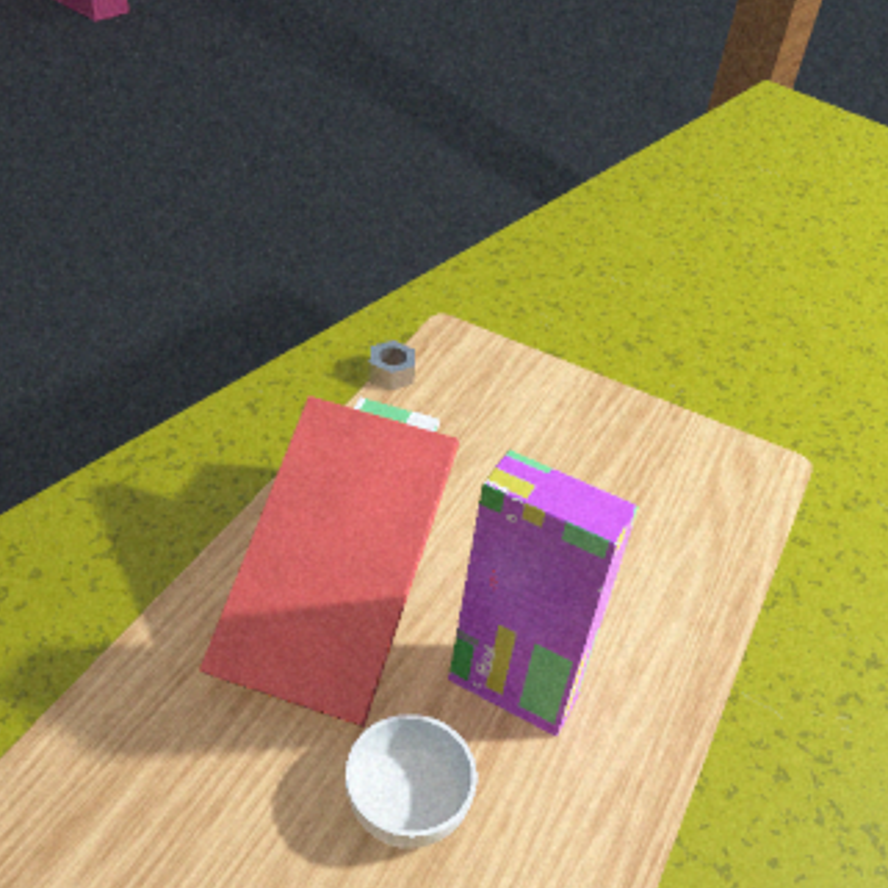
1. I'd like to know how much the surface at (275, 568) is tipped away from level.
28°
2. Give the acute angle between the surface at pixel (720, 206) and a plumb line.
90°
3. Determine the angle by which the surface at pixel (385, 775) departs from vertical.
89°
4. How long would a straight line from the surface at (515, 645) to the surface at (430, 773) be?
7.6cm
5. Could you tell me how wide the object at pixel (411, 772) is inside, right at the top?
5.7cm
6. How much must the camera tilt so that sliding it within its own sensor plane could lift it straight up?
43°
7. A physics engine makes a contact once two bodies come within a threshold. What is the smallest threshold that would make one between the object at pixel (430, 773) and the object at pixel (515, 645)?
3.8cm
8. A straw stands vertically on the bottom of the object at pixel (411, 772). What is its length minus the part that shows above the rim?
2.0cm
